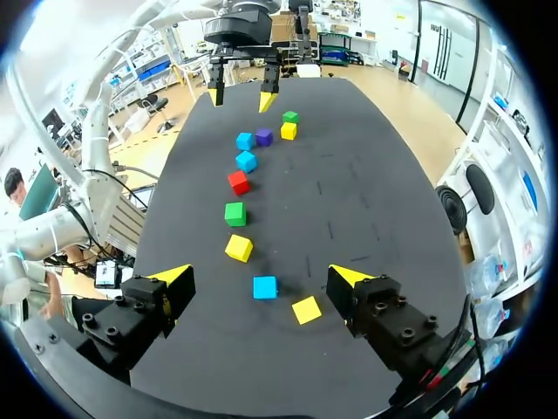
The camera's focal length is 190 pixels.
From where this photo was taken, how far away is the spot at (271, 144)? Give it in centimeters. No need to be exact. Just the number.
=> 43
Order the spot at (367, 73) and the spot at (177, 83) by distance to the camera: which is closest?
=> spot at (367, 73)
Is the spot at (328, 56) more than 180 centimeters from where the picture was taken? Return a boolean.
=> true
